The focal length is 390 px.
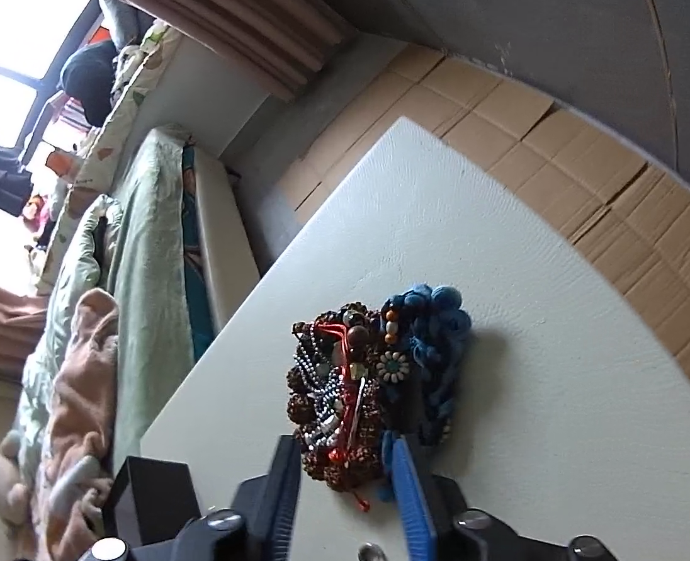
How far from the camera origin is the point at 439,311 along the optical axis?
0.164 m

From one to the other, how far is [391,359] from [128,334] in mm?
557

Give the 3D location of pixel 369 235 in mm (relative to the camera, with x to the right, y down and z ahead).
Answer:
(15, -28, 238)

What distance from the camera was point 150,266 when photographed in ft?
2.269

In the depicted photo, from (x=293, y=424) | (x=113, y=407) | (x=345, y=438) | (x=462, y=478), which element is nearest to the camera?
(x=462, y=478)

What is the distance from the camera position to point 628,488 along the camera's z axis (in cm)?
9.4

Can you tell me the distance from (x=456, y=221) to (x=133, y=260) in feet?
2.361

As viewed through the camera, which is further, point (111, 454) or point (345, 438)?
point (111, 454)

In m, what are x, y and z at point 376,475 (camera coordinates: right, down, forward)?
(0.015, 0.088, 0.161)

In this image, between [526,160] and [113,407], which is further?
[526,160]

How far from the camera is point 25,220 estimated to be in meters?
1.946

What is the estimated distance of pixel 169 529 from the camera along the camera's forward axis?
0.228 meters

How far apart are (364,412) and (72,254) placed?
1018mm

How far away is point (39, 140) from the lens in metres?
1.304

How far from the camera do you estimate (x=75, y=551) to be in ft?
1.031

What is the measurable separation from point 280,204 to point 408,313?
45.98 inches

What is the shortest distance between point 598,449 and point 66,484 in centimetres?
60.0

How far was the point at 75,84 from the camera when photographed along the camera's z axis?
4.516 feet

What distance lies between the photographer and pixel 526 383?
0.140m

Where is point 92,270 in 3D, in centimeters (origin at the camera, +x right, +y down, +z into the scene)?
(-59.6, -4.9, 78.6)

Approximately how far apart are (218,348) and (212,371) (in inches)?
0.83

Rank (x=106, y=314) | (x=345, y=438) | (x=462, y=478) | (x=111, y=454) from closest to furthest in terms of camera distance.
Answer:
(x=462, y=478) → (x=345, y=438) → (x=111, y=454) → (x=106, y=314)
